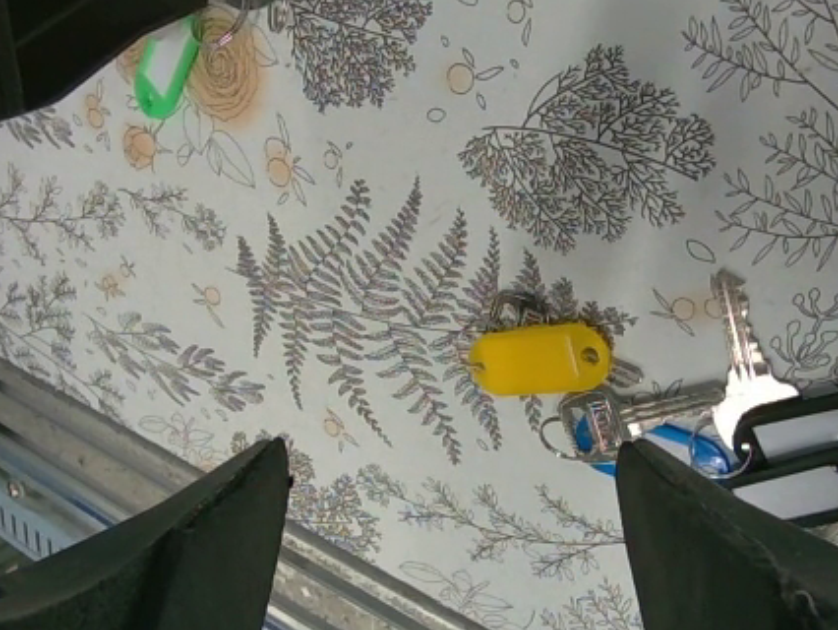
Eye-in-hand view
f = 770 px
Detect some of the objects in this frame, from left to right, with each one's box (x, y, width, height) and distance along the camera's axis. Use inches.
- yellow key tag: [468, 323, 144, 73]; 9.4 in
- silver key: [539, 384, 187, 79]; 9.6 in
- silver key: [608, 354, 37, 36]; 9.3 in
- silver key: [712, 270, 87, 177]; 8.6 in

